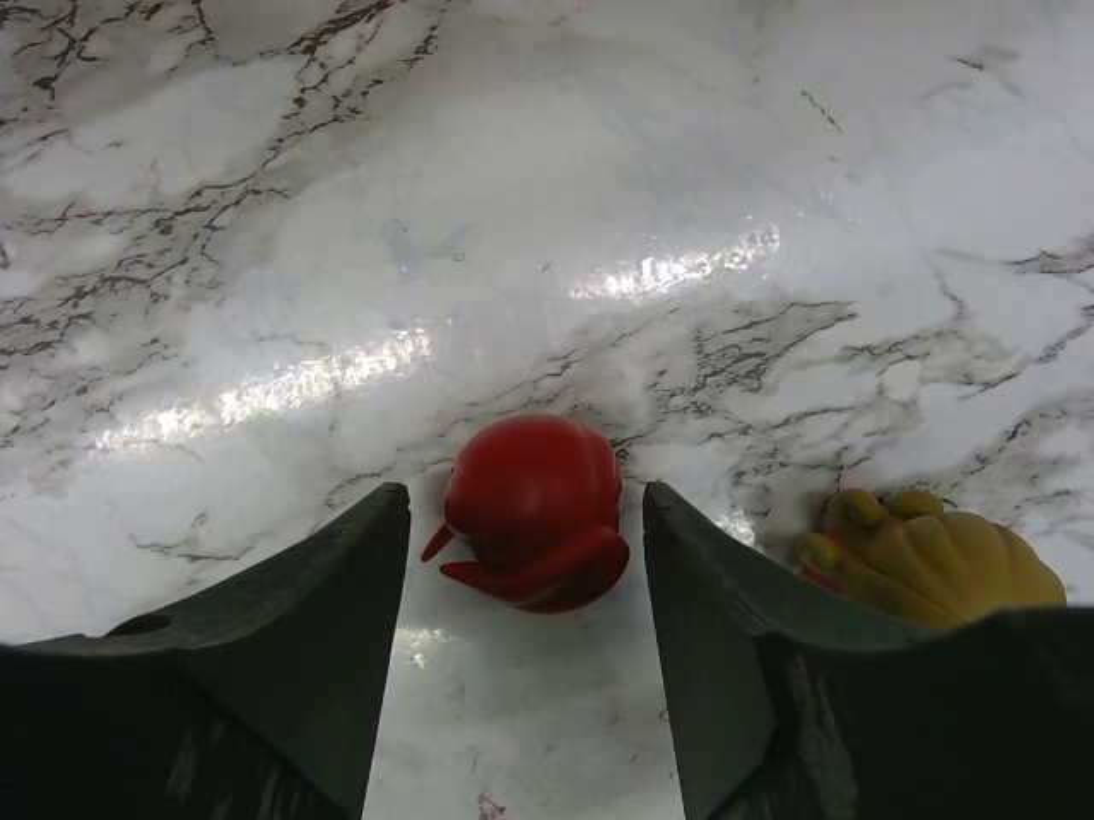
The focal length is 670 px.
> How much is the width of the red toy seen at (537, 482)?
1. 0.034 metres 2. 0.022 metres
1.
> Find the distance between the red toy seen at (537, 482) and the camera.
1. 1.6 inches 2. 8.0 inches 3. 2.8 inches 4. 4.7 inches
4.
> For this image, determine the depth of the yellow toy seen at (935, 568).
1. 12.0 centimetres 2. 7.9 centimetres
1.
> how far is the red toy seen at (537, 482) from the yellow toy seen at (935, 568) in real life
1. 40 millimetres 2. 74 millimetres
2.
